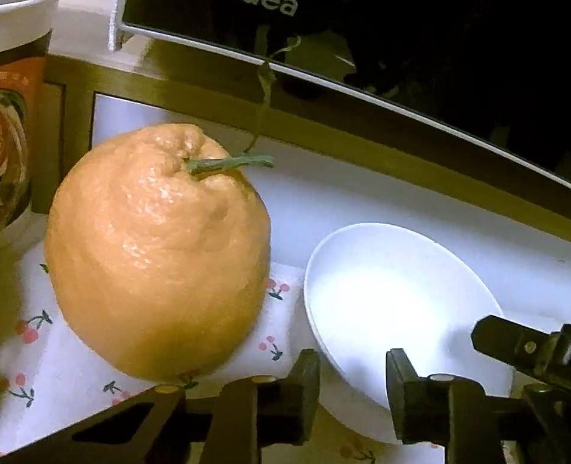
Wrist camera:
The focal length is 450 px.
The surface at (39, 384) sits 156 millimeters from the camera.
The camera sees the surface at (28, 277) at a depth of 185 millimeters.
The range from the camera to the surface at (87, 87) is 201 millimeters.
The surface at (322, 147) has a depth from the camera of 225 millimeters.
